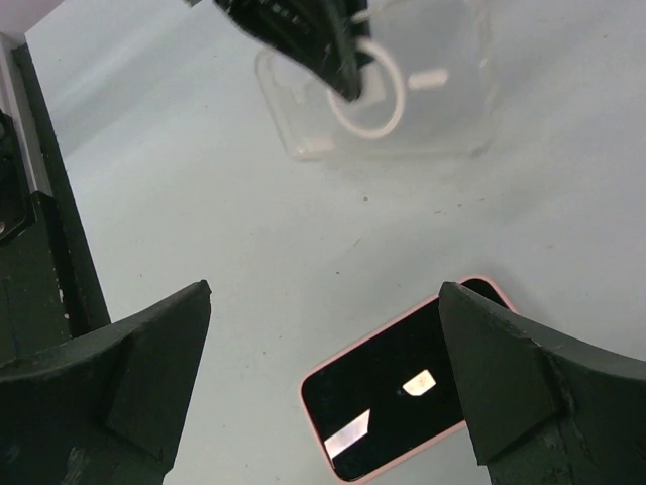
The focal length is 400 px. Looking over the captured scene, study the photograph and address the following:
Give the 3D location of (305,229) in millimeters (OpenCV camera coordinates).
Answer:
(-18, -12, 322)

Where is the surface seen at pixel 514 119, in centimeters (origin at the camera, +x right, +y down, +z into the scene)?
(14.2, -9.5, 29.8)

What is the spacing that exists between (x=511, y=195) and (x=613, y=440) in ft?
0.80

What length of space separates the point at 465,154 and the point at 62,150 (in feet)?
1.50

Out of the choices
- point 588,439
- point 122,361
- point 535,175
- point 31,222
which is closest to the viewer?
point 588,439

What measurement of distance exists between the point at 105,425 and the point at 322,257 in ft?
0.77

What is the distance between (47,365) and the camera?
0.07 meters

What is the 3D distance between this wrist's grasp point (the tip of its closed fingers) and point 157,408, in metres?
0.07

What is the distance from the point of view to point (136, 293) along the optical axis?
357mm

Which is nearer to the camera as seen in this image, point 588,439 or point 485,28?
point 588,439

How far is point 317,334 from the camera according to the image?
0.950ft

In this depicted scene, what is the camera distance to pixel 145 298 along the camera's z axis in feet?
1.15

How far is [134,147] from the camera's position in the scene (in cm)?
42.5

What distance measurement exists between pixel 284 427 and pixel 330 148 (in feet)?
0.74

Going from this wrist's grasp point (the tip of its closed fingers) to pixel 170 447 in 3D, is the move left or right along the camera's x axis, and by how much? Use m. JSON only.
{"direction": "left", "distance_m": 0.044}

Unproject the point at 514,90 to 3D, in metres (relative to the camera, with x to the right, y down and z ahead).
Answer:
(0.146, -0.121, 0.306)

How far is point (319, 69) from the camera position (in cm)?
22.0

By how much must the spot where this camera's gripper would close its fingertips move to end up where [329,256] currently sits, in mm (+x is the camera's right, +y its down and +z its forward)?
(3, -8, 158)

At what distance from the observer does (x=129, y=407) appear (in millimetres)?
90

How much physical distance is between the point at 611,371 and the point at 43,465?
0.10 meters

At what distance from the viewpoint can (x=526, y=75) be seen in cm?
30.7

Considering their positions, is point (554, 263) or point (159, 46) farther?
point (159, 46)

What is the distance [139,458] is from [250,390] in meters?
0.21

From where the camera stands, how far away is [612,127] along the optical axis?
0.896 feet

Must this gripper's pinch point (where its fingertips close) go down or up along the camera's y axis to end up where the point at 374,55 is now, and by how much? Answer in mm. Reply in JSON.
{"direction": "up", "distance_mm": 123}

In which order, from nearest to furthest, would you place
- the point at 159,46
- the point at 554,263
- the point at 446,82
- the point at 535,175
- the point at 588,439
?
the point at 588,439, the point at 554,263, the point at 535,175, the point at 446,82, the point at 159,46

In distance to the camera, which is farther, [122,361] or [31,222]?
[31,222]
